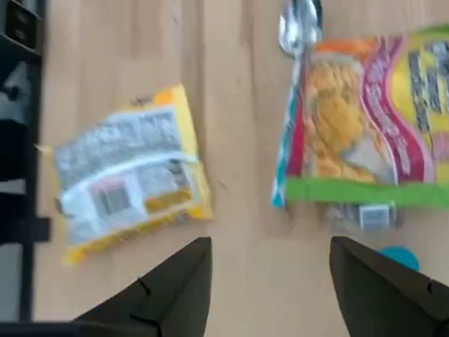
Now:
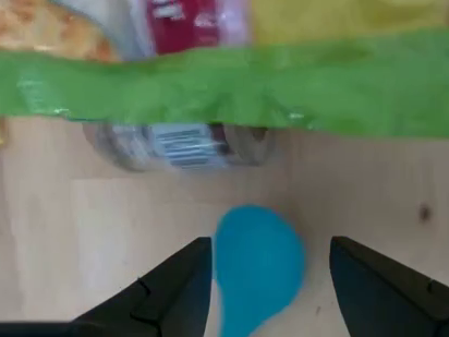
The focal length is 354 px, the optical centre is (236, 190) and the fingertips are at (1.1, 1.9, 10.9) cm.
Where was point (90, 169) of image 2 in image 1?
[279, 233]
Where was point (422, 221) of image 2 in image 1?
out of view
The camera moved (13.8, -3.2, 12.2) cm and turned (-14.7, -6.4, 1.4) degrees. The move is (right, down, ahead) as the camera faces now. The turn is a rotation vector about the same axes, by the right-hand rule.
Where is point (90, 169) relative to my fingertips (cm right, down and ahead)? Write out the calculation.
Match in image 1: (279, 233)
Lens distortion: small
Corrected for the turn = (279, 233) rotated by (14.7, 6.4, -1.4) degrees = (320, 140)
Shift in x = 320 - 90 = 230 px
Pixels from centre = 320 - 236 = 84 px
Depth = (focal length × move right - pixels from centre × move ahead) / shift = (354 × 13.8 - 84 × 12.2) / 230 = (4885.2 - 1024.8) / 230 = 3860.4 / 230 = 16.8 cm
Right of the camera = (x - centre x) × depth / focal length = (90 - 236) × 16.8 / 354 = -6.9 cm
Down from the camera = (y - centre y) × depth / focal length = (169 - 190) × 16.8 / 354 = -1.0 cm
Offset = (right, down, depth) - fingertips = (-6.9, -1.0, 16.8) - (1.1, 1.9, 10.9) = (-8.0, -2.9, 5.9) cm
Between the fingers? no
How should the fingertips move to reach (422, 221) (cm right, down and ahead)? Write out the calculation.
Match in image 1: out of view, so can't triangulate
Estimated depth ≈ 11.6 cm
Right of the camera = (x - centre x) × depth / focal length = (422 - 236) × 11.6 / 354 = 6.1 cm
Down from the camera = (y - centre y) × depth / focal length = (221 - 190) × 11.6 / 354 = 1.0 cm
Offset = (right, down, depth) - fingertips = (6.1, 1.0, 11.6) - (1.1, 1.9, 10.9) = (5.0, -0.9, 0.7) cm
Between the fingers? no
